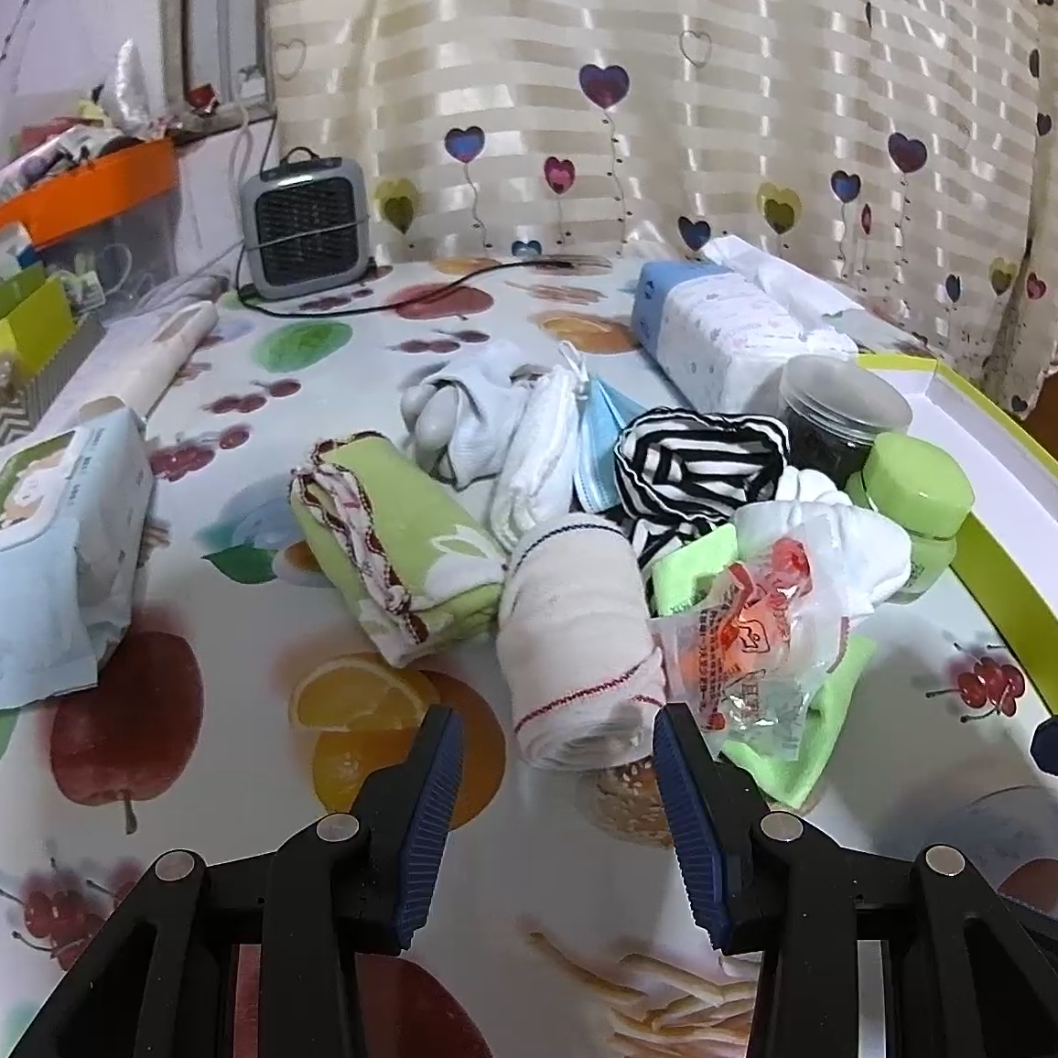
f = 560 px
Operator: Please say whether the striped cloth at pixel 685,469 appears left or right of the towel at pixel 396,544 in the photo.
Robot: right
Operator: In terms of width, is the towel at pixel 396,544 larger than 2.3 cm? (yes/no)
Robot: yes
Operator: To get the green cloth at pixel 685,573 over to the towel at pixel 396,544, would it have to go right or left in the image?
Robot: left
